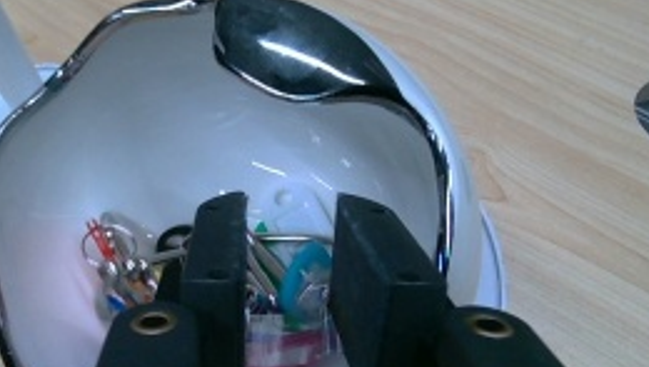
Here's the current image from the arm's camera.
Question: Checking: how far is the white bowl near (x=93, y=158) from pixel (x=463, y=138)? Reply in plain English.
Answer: As the crow flies, the white bowl near (x=93, y=158) to pixel (x=463, y=138) is 16.4 centimeters.

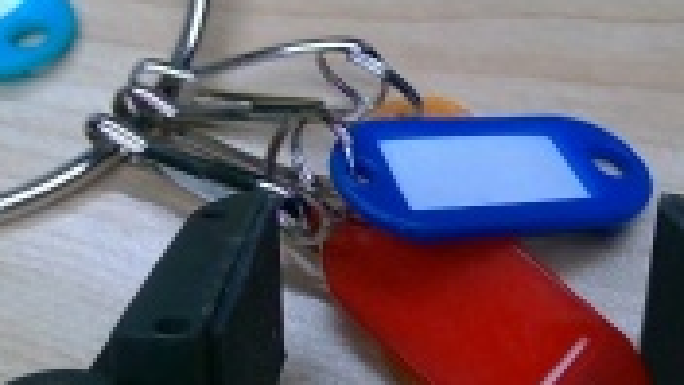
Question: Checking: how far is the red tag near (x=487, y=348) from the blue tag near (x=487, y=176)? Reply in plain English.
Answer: As the crow flies, the red tag near (x=487, y=348) to the blue tag near (x=487, y=176) is 2.3 centimeters.

